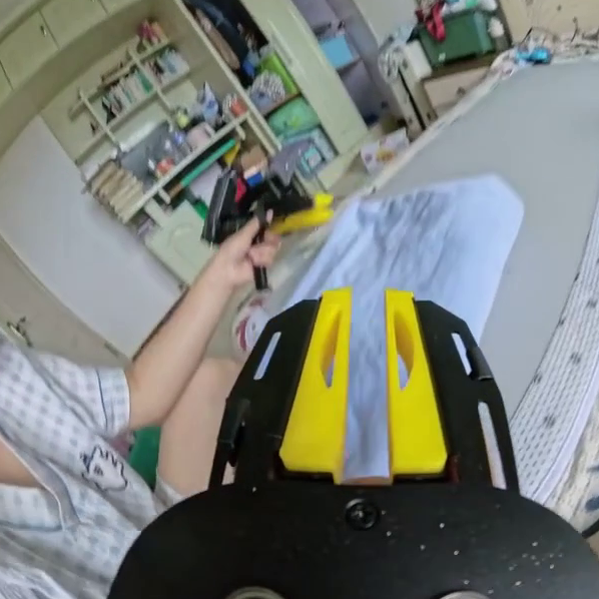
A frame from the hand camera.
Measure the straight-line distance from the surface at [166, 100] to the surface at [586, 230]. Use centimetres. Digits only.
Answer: 300.4
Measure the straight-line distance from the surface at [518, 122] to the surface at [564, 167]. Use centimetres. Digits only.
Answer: 32.3
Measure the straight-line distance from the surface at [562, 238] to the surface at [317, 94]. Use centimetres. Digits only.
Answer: 268.6
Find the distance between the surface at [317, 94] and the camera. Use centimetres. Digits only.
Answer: 221.6
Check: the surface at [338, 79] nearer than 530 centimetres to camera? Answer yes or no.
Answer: Yes.
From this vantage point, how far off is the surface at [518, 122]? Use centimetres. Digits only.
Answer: 49.3
